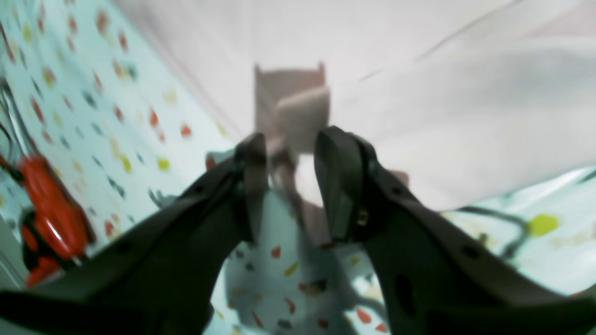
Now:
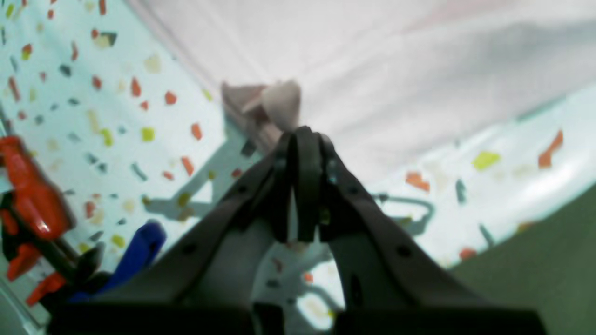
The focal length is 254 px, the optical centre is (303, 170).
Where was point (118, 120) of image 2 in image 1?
[136, 148]
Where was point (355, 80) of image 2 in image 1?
[384, 123]
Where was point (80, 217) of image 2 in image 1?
[102, 236]
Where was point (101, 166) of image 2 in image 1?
[121, 190]
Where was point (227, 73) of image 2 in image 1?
[244, 109]
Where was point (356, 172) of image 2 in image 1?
hidden
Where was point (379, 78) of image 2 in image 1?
[413, 122]
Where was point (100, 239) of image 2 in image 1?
hidden
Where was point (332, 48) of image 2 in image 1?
[359, 87]
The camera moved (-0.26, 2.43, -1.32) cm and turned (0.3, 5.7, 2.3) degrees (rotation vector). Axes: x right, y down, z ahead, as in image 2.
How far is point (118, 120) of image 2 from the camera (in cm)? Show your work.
In image 1: (136, 148)
Lens distortion: small
With the camera's turn undone = (136, 148) rotated by (-0.3, -5.7, -2.3) degrees = (96, 155)
Shift in y = 155 − 120 = 35 px
Pixels from centre = 155 − 170 = -15 px
Depth = (focal length × move down − pixels from centre × move ahead) / shift = (254 × 2.43 − (-15) × (-1.32)) / 35 = (617.22 − 19.8) / 35 = 597.42 / 35 = 17.1 cm
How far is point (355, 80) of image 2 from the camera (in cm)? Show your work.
In image 1: (384, 123)
Lens distortion: small
With the camera's turn undone = (384, 123) rotated by (-0.3, -5.7, -2.3) degrees = (355, 123)
Shift in y = 123 − 80 = 43 px
Pixels from centre = 123 − 170 = -47 px
Depth = (focal length × move down − pixels from centre × move ahead) / shift = (254 × 2.43 − (-47) × (-1.32)) / 43 = (617.22 − 62.04) / 43 = 555.18 / 43 = 12.9 cm
